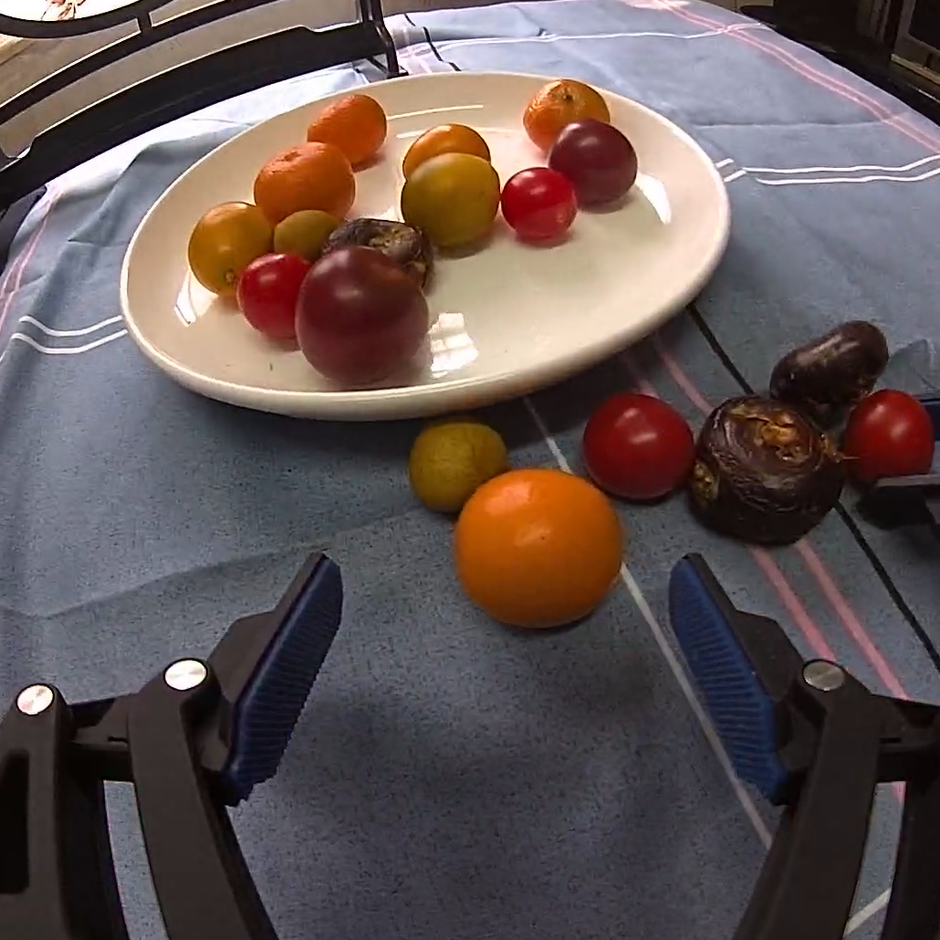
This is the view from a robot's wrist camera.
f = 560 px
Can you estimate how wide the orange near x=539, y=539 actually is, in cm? That'd be about 3.7 centimetres.
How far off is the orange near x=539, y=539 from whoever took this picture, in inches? It's 4.6 inches away.
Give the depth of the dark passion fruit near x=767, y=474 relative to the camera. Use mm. It's about 132 millimetres away.
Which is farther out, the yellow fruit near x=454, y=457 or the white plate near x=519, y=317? The white plate, it's more distant.
